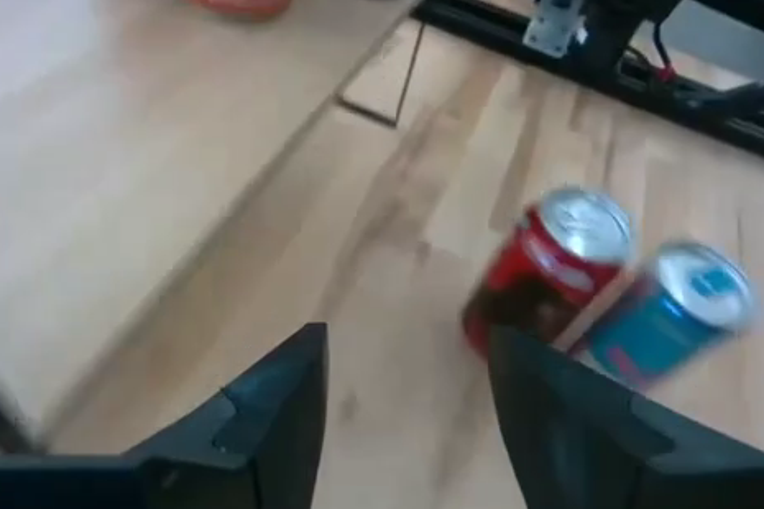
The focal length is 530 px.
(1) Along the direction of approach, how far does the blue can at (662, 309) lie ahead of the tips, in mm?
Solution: About 137 mm.
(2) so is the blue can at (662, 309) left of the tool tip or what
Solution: Nope
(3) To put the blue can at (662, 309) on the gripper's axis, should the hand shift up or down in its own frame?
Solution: You'd move down.
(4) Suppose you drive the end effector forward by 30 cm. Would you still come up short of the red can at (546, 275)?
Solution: Nope
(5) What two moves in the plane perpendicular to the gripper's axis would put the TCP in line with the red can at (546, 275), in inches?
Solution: It's 3 in right and 2 in down in the gripper's frame.
